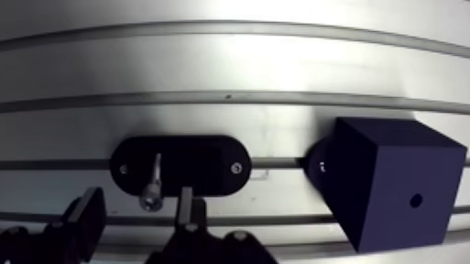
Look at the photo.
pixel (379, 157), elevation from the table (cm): 7.0
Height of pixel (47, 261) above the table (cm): 15.6
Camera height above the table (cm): 24.6
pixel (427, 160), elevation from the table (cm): 6.9
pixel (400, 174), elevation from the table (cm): 7.0
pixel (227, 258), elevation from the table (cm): 14.1
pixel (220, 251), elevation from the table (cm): 13.6
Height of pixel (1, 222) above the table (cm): 0.0
